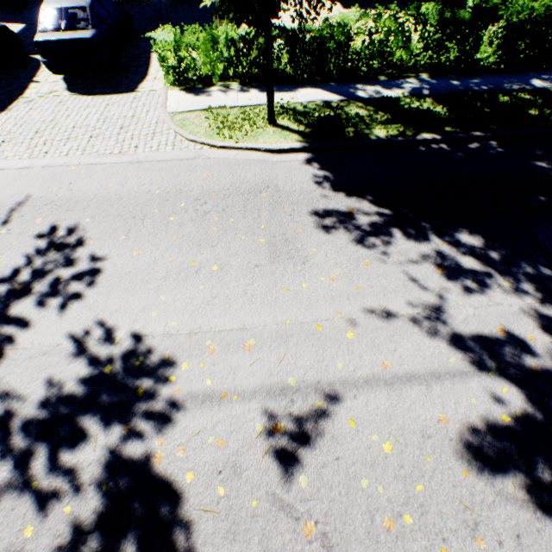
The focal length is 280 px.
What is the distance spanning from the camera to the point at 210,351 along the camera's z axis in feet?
12.9

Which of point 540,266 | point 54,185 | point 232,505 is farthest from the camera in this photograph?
point 54,185

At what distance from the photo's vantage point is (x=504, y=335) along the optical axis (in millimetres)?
4004

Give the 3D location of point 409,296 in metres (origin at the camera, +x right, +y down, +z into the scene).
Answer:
(2.11, 0.32, 4.38)

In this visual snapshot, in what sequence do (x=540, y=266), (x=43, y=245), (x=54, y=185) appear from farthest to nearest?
(x=54, y=185) → (x=43, y=245) → (x=540, y=266)

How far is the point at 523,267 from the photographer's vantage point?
465 cm

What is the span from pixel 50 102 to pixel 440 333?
1148cm

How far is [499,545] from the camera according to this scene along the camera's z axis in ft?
9.14

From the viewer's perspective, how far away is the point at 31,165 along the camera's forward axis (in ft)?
20.9

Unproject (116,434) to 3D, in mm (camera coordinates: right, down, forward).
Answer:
(-1952, 1941, 3385)

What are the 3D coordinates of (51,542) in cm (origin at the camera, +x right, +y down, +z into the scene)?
(-233, 276, 286)

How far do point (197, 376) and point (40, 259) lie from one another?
3.70m

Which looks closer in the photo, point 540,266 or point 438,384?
point 438,384

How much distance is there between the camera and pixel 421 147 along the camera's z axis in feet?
21.8

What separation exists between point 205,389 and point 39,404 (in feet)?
7.04

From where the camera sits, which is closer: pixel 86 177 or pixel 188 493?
pixel 188 493

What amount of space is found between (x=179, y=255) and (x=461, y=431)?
479 centimetres

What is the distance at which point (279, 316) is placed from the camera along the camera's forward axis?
13.9ft

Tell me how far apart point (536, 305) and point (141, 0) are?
20184 millimetres

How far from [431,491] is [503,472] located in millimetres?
872

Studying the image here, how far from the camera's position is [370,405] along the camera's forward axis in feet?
11.6

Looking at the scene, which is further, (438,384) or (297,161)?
(297,161)

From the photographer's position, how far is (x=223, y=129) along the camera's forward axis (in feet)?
22.9
